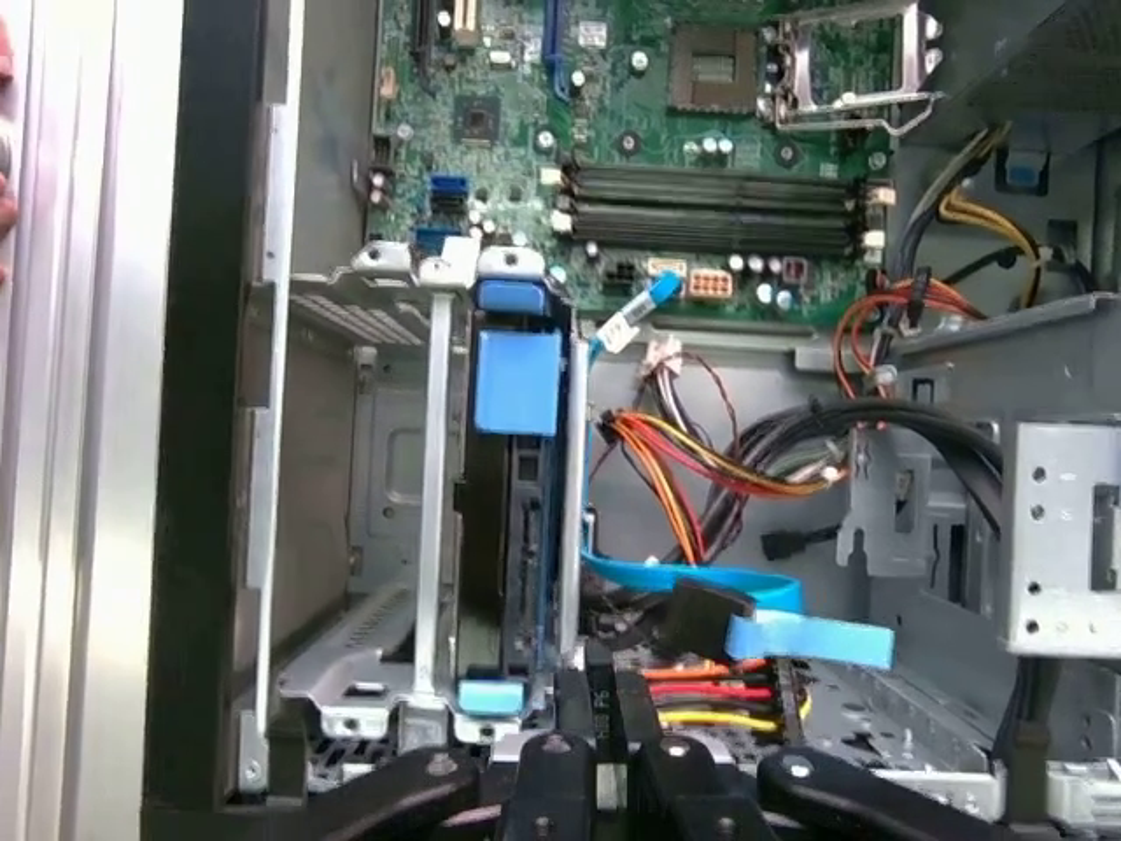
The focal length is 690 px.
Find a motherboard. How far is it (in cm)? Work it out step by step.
Location: (598, 132)
Endpoints: (372, 162), (888, 162)
Apparent span = 888 - 372 = 516 px
Actual span ≈ 24.3 cm
Distance = focal length * actual span / apparent span = 690 * 24.3 / 516 = 32.5 cm
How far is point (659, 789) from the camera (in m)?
0.10
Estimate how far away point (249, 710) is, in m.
0.17
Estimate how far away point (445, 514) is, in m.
0.19
